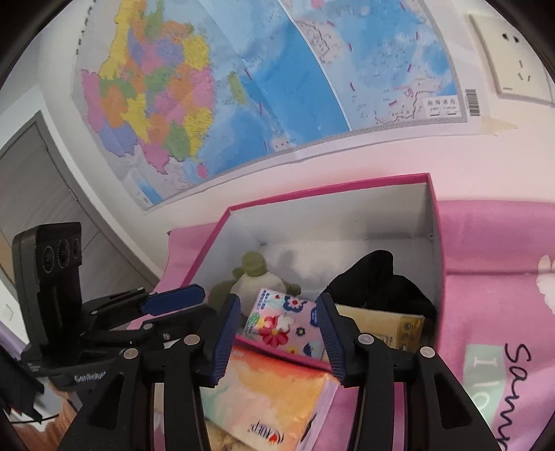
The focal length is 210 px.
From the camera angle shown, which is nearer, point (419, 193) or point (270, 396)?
point (270, 396)

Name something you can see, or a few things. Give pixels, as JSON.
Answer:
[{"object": "wall socket", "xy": [513, 62]}]

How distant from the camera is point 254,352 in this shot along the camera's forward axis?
187 millimetres

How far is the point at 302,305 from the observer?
0.596 feet

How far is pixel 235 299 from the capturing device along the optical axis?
111 millimetres

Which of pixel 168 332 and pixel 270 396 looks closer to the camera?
pixel 168 332

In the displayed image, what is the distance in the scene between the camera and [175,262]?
21.74 inches

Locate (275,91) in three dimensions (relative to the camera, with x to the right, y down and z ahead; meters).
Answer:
(-0.004, -0.171, 0.195)

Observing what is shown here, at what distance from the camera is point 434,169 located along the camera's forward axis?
17.6 centimetres

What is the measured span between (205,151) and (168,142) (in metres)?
0.098

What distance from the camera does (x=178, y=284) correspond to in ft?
1.511

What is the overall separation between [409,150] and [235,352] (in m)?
0.278

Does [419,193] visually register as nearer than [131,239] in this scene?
Yes

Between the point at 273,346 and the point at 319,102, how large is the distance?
241mm

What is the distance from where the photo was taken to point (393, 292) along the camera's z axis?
0.163 meters

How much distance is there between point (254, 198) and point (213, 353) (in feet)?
1.021

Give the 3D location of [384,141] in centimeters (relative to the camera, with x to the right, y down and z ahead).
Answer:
(11.1, -10.8, 18.7)

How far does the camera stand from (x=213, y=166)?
0.336 meters
